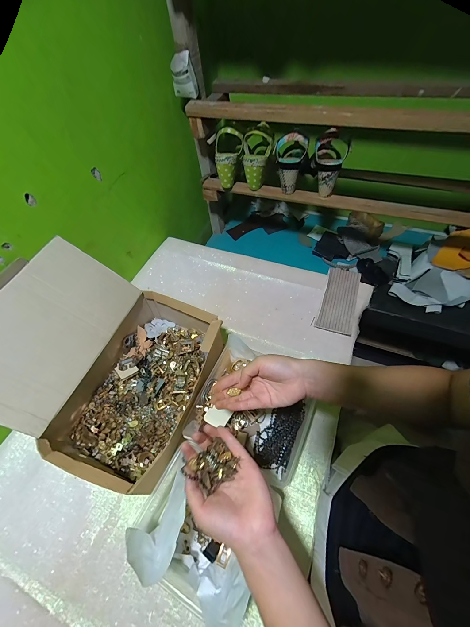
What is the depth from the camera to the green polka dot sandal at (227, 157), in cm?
72.0
